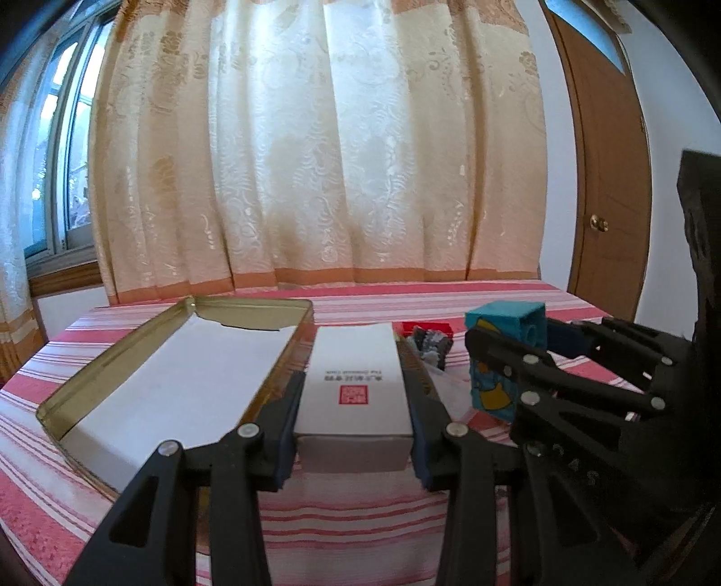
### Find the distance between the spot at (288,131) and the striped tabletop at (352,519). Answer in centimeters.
The distance is about 55.5 centimeters.

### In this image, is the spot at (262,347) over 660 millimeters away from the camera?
No.

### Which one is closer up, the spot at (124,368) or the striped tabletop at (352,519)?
Going with the striped tabletop at (352,519).

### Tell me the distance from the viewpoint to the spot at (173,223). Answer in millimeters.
I'd say 439 millimeters.

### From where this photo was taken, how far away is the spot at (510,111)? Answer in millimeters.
Depth: 425 millimeters.

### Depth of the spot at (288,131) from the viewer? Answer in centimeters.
I'd say 42.5 centimeters.

